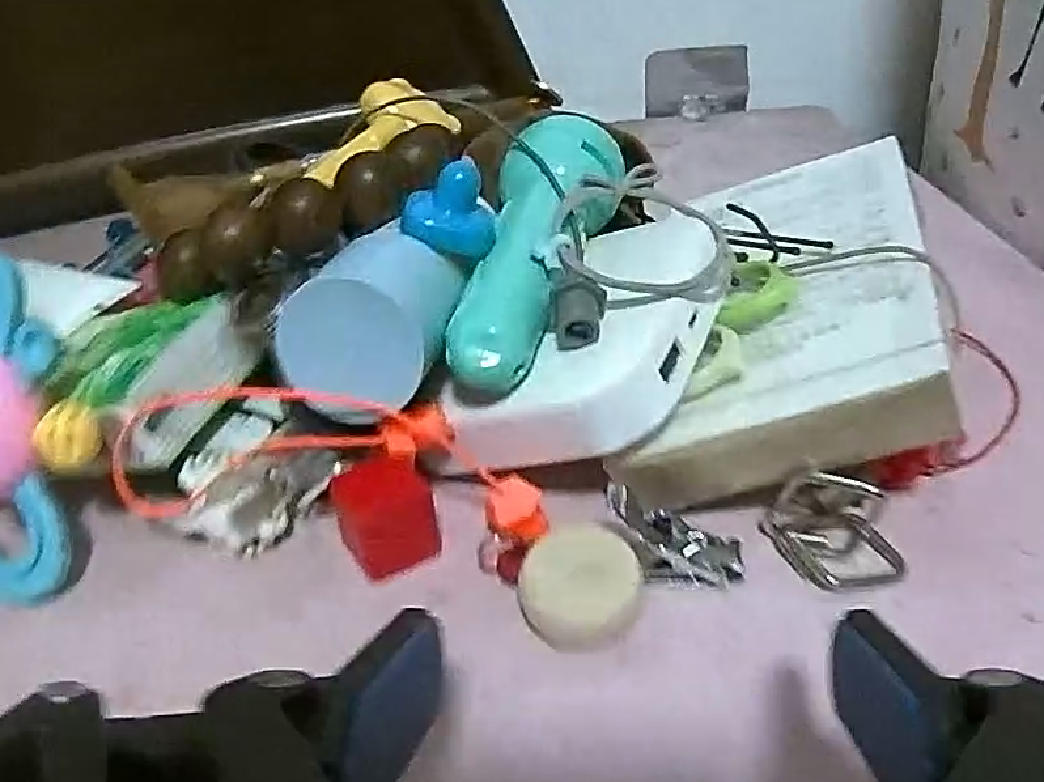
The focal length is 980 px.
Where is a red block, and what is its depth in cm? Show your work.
Pixel: (380, 500)
Edge pixels: (366, 459), (407, 567)
Span in pixels = √((407 − 366)² + (567 − 459)²) = 116 px
Physical span ≈ 2.7 cm
Depth = focal length × physical span ÷ span in pixels = 980 × 2.7 ÷ 116 = 22.8 cm
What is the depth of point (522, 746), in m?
0.183
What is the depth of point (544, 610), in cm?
20.1
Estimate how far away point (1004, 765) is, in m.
0.079
